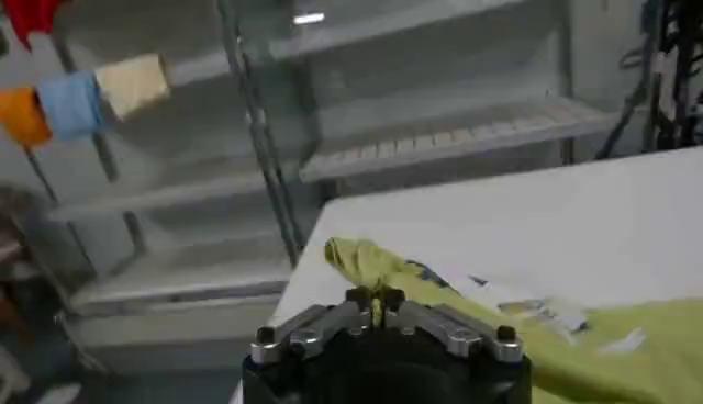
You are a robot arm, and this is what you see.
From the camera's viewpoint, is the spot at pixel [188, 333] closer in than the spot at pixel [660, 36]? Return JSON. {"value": false}
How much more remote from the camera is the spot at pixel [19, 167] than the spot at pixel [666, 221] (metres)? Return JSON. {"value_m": 1.21}
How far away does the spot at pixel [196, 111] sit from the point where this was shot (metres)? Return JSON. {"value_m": 1.44}
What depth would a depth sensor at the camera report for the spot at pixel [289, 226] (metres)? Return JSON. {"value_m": 1.09}
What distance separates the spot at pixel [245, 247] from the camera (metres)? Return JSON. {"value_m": 1.54}
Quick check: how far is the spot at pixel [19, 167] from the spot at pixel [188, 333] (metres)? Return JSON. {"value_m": 1.11}
